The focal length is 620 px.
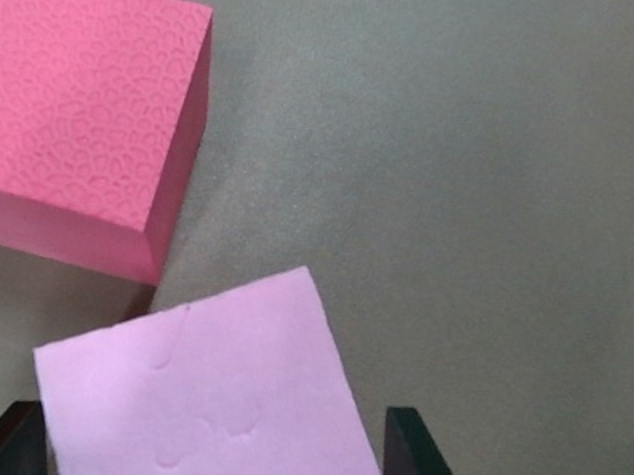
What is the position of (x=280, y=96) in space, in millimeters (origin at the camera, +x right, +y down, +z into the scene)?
(-13, -49, 213)

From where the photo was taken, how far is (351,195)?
20.7cm

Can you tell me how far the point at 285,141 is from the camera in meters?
0.208

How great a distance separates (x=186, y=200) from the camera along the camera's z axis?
197 mm

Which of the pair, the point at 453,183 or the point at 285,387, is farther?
the point at 453,183

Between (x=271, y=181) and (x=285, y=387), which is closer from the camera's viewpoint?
(x=285, y=387)

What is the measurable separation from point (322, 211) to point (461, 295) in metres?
0.051

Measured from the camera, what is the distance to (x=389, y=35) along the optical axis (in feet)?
0.744

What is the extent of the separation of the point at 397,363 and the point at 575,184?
9.0cm

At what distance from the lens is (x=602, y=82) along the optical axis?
0.236 metres

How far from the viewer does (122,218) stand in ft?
0.433

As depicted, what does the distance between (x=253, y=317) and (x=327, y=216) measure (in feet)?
0.257

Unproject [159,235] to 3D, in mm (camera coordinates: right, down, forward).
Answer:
(-41, 0, 159)

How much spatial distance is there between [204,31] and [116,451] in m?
0.097

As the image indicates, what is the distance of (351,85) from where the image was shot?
21.8 centimetres

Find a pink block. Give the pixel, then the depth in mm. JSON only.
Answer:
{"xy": [218, 448], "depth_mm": 122}

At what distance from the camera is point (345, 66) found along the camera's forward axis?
0.722 feet
